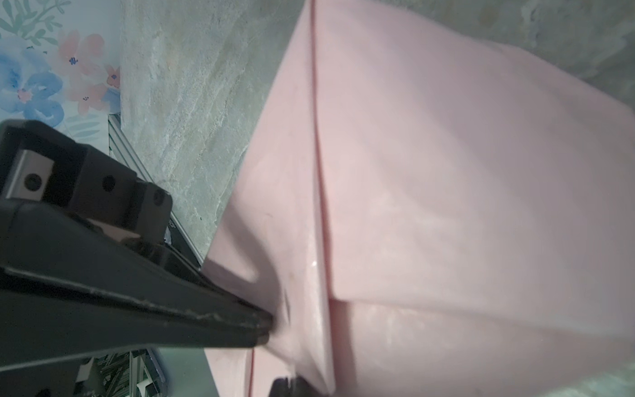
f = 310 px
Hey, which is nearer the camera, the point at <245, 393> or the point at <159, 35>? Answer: point at <245, 393>
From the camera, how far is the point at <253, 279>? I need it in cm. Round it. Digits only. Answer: 10
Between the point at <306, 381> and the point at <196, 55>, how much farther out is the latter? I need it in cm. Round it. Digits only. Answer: 26
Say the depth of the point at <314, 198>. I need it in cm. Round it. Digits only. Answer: 7
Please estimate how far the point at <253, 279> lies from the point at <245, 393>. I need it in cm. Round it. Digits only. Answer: 4
